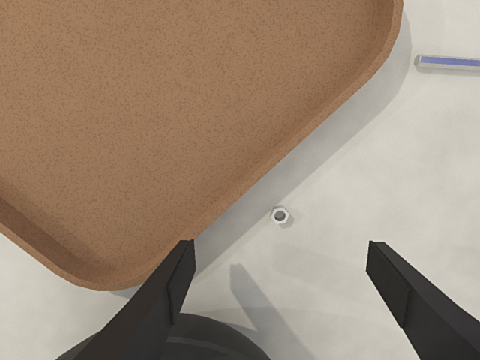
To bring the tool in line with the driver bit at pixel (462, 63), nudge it right.
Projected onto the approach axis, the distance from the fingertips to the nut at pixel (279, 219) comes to 2.9 cm.
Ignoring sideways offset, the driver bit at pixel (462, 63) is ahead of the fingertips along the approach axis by 3.9 cm.
